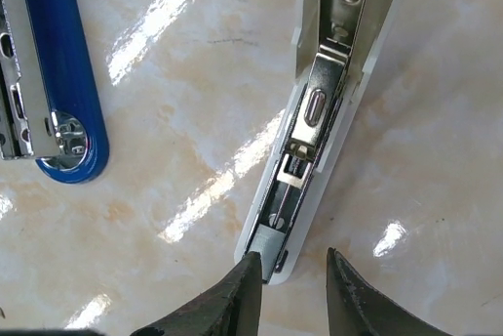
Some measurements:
Lateral offset direction of the blue stapler at pixel (49,121) relative to the TCP: left or right?
Confirmed: left.
How far is the blue stapler at pixel (49,121) in front of your fingers, counting only the gripper's forward direction?
Something like 5.6 centimetres.
